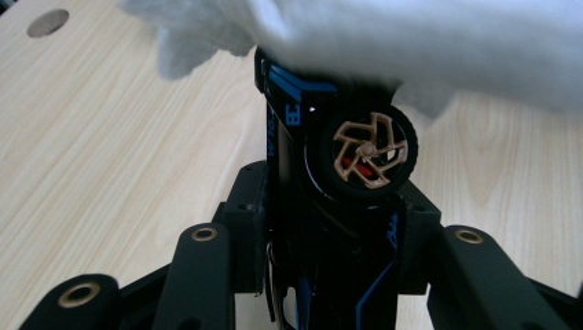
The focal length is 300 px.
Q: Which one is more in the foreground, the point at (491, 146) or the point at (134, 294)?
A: The point at (134, 294) is in front.
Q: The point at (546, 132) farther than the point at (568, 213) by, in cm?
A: Looks like 2.4 centimeters.
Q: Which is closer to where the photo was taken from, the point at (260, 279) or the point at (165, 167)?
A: It's the point at (260, 279).
